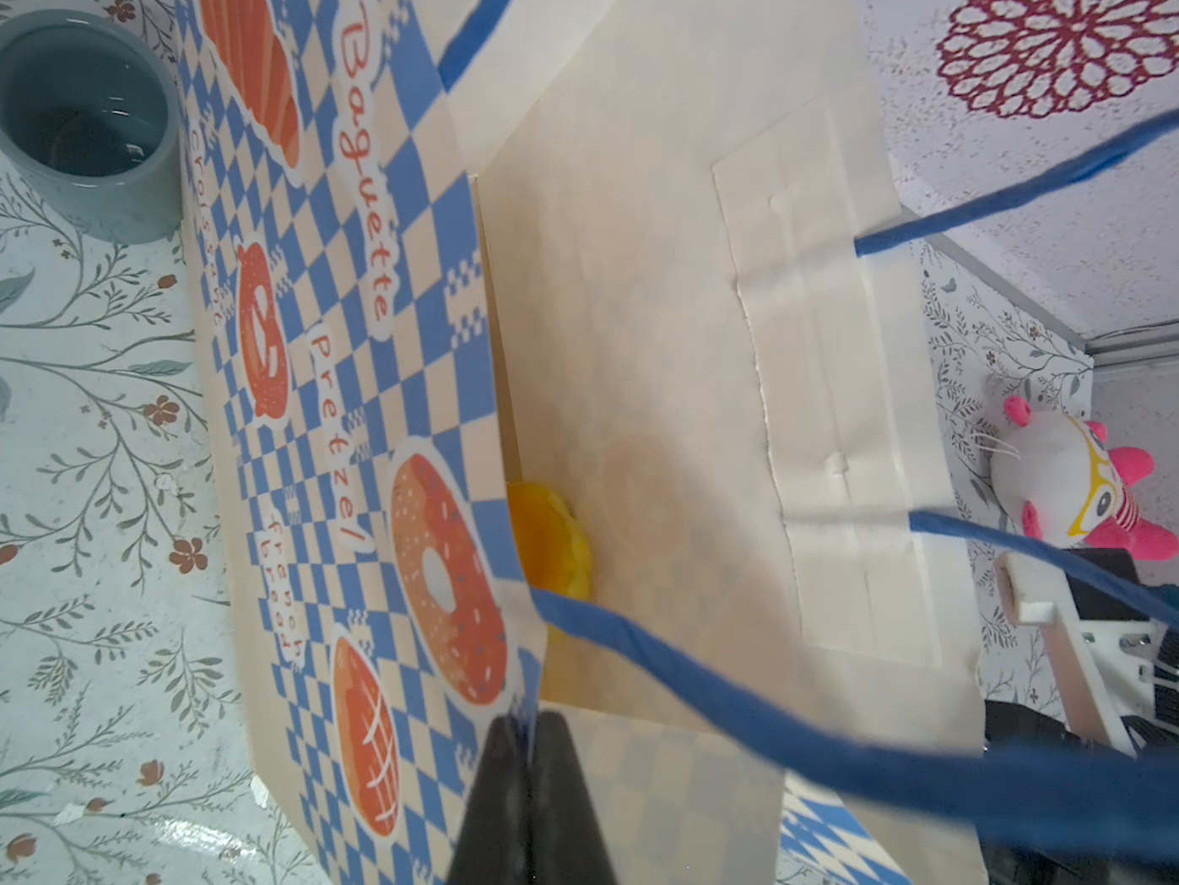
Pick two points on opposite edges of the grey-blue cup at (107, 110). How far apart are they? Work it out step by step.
True size ≈ 7.8 cm
Opposite edges: (24, 179), (163, 65)
Size in the image = √((163 - 24)² + (179 - 65)²) = 180 px
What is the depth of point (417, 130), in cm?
9.1
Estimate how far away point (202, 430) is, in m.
0.324
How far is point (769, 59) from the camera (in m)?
0.155
